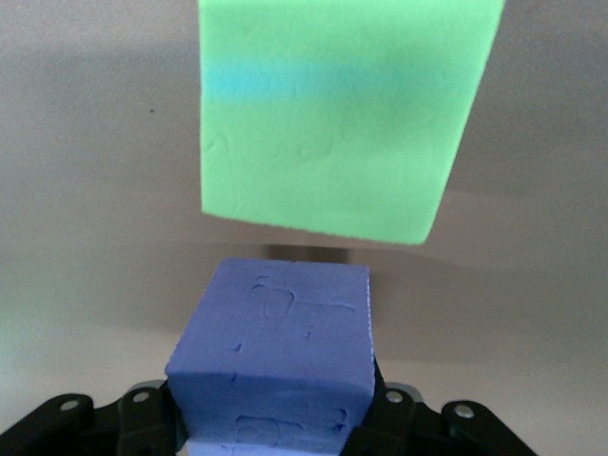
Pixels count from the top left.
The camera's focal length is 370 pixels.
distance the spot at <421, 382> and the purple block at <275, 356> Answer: 139 mm
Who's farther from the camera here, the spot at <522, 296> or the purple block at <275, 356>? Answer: The spot at <522, 296>
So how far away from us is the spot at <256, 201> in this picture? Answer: 94 mm
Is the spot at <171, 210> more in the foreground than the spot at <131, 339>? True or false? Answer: True
